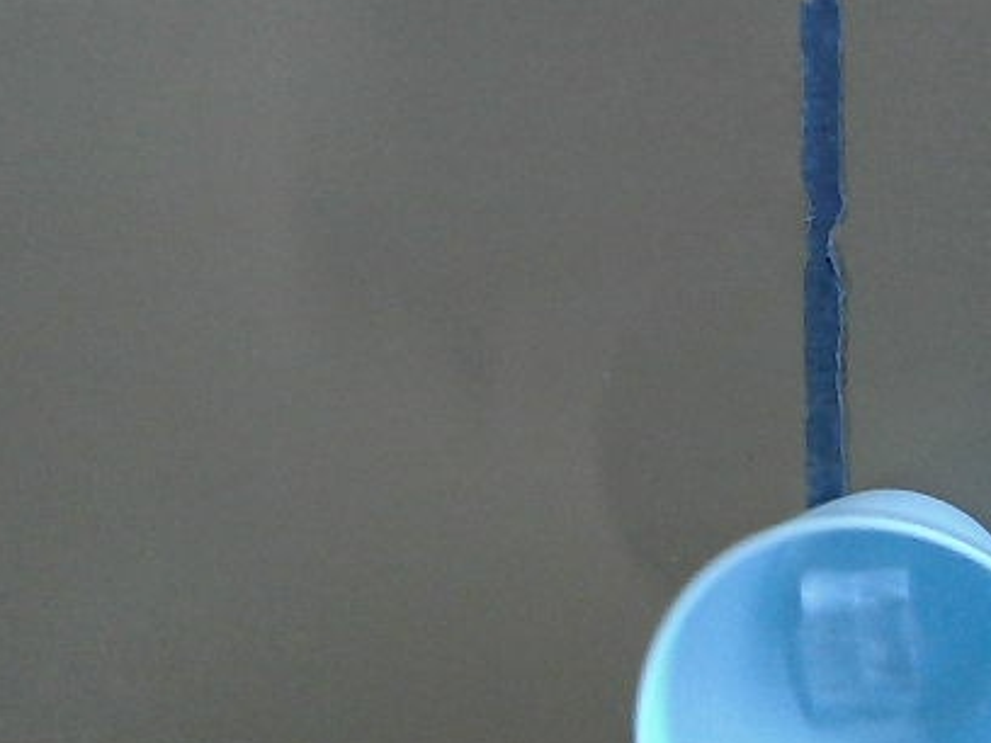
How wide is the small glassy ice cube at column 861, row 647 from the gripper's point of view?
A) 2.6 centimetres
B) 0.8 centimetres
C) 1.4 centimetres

A

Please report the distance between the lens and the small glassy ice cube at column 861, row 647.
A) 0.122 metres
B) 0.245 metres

B

